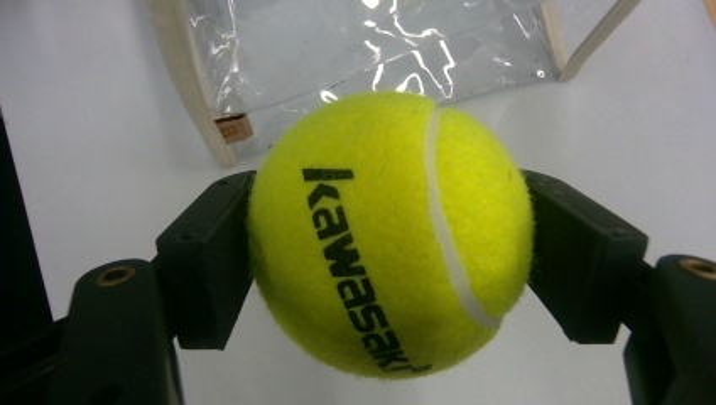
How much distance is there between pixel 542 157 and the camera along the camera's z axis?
0.821ft

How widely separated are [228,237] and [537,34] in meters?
0.266

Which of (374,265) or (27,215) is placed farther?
(27,215)

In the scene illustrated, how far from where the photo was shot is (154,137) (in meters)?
0.253

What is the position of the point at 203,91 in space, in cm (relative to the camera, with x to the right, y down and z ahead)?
(-6.7, -4.9, 16.0)

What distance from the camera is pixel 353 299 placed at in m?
0.071

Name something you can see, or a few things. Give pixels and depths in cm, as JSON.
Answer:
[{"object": "white desk", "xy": [103, 127], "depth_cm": 25.5}, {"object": "tennis ball", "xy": [389, 230], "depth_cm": 6.8}]

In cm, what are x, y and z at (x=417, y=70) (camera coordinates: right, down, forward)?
(4.3, -9.3, 25.5)

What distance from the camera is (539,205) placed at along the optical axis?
8.9 cm

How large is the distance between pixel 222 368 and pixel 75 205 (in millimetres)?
150

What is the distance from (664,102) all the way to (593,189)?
0.267ft

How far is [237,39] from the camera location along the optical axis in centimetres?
25.9

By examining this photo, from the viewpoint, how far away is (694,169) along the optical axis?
0.249 m

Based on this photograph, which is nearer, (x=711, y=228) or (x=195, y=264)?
(x=195, y=264)

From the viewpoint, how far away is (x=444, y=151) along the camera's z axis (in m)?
0.072

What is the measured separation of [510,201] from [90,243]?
0.274 meters

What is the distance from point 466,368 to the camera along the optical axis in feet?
0.786

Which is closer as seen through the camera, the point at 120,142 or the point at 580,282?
the point at 580,282
